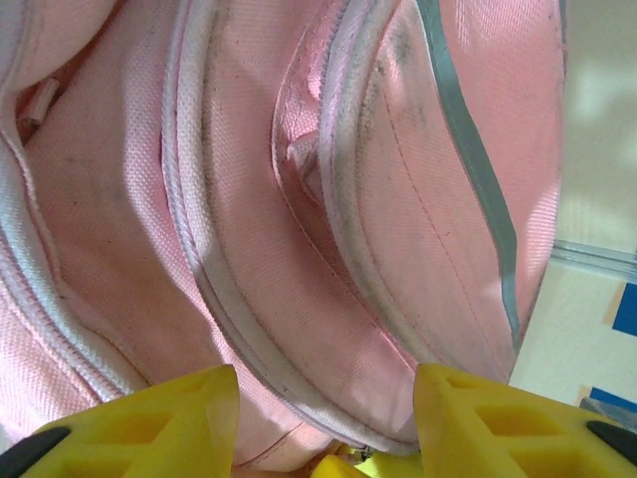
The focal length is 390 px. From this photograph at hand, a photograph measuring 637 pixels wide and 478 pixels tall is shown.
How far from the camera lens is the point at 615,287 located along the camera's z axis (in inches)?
27.96

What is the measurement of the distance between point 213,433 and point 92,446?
2.2 centimetres

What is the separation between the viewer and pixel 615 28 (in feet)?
1.42

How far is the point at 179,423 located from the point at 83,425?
16 millimetres

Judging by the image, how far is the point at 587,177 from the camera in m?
0.61

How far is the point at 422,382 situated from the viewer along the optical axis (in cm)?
8.5

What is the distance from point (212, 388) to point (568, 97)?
0.61 meters

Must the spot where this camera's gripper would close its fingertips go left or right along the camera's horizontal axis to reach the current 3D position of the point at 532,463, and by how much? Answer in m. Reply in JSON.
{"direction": "right", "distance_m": 0.031}

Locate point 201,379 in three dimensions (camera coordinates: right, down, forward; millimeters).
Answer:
(-25, 30, 82)

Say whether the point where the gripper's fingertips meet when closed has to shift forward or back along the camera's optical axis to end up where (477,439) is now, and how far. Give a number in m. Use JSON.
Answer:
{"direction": "back", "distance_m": 0.034}

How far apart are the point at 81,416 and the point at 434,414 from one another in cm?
6.6

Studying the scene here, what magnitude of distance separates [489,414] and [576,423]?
0.01 meters

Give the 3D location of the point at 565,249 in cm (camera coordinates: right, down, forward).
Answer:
(48.8, 2.2, 76.7)

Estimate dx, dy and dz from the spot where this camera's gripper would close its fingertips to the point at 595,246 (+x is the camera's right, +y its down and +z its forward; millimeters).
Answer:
(520, -20, 637)

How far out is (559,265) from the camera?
30.49 inches

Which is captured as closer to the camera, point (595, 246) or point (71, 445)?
point (71, 445)

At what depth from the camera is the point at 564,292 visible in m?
0.74

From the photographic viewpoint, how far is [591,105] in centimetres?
51.6

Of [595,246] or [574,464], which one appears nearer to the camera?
[574,464]

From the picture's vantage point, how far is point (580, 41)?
46.0cm

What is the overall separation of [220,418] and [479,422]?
1.94 inches

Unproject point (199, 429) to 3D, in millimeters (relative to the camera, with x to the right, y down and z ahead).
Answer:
(-21, 33, 68)

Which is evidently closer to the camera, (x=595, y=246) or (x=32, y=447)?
(x=32, y=447)

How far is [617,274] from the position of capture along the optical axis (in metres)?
0.72

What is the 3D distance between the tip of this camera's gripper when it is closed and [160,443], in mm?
43
